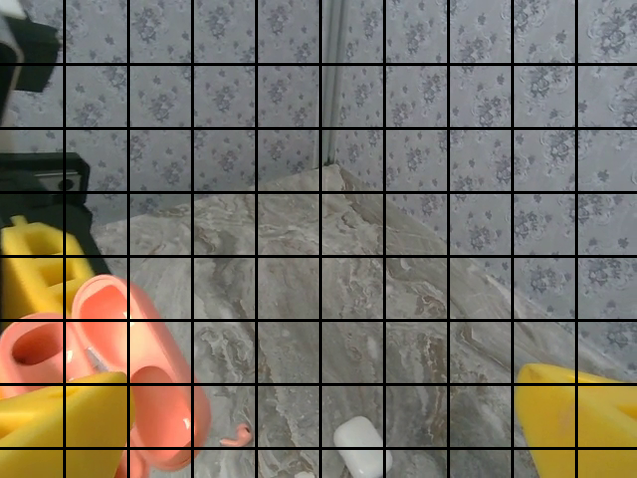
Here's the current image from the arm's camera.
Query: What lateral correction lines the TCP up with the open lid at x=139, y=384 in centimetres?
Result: left 5.2 cm
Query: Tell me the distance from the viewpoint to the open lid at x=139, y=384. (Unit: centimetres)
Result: 10.9 cm
